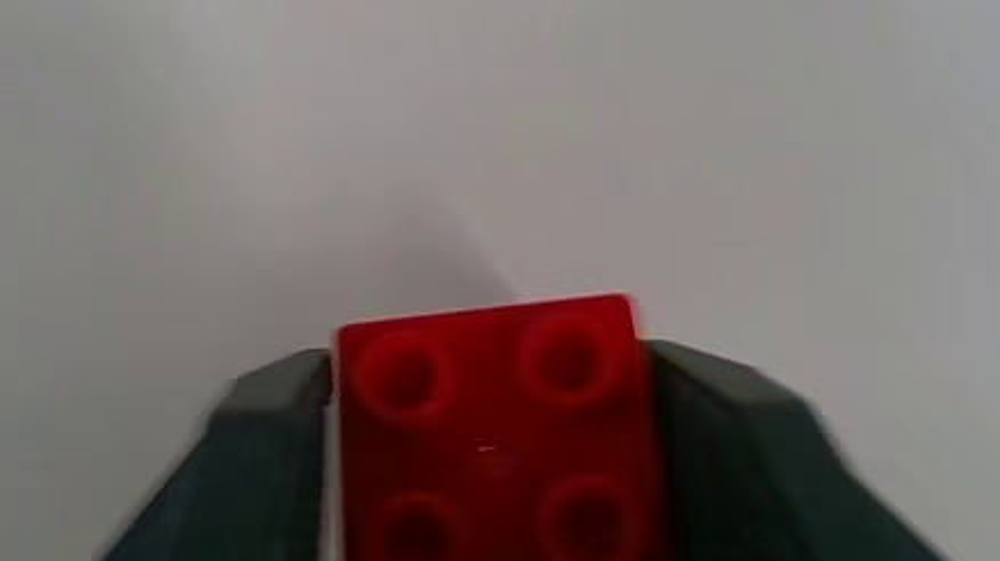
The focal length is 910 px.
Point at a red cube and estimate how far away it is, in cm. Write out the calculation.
Pixel: (498, 464)
Endpoints: (341, 481), (661, 451)
Apparent size = sqrt((661 - 341)^2 + (481 - 451)^2) = 321 px
Real size ≈ 3.1 cm
Depth = focal length * real size / apparent size = 910 * 3.1 / 321 = 8.8 cm
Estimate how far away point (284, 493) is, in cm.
6.9
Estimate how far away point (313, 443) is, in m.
0.081
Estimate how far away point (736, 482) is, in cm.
7.1
